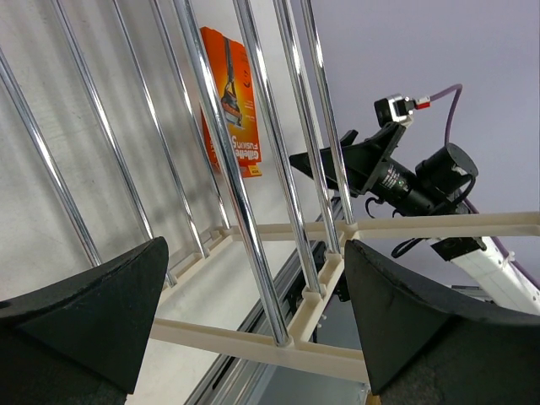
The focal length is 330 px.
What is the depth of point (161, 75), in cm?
38.6
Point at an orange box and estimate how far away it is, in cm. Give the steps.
Pixel: (228, 56)
Edges: (220, 33), (261, 175)
Apparent span = sqrt((261 - 220)^2 + (175 - 33)^2) = 148 px
Real span ≈ 20.5 cm
Depth = focal length * real span / apparent span = 330 * 20.5 / 148 = 45.7 cm
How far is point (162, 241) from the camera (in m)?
0.141
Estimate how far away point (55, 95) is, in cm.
28.2
